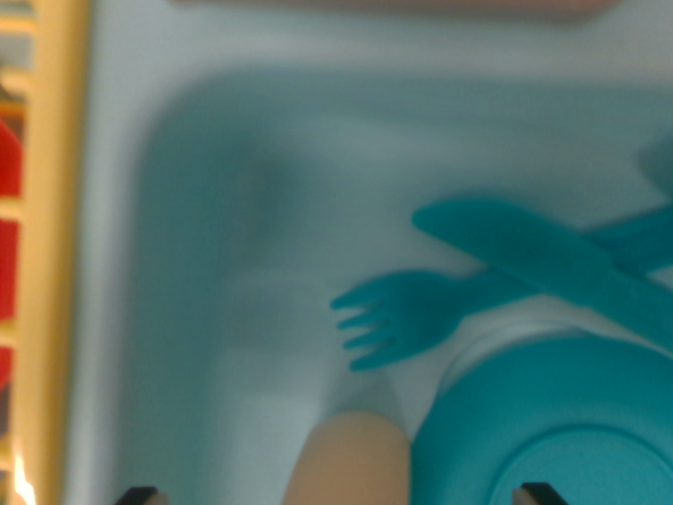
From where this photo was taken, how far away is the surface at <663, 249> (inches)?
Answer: 7.4in.
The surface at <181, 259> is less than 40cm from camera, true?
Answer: Yes.
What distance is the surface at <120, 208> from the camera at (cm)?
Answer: 13.8cm.
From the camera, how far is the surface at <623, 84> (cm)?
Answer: 13.4cm.
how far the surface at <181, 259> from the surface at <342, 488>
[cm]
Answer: 6.5cm.
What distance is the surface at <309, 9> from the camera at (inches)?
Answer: 5.1in.
